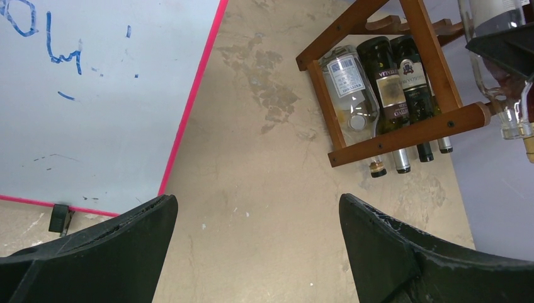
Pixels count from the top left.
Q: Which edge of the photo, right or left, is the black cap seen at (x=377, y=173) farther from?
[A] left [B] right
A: A
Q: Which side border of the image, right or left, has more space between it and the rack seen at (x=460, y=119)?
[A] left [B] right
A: A
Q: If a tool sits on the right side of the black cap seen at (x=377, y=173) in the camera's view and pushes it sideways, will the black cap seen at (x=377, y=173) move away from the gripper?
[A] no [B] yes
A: A
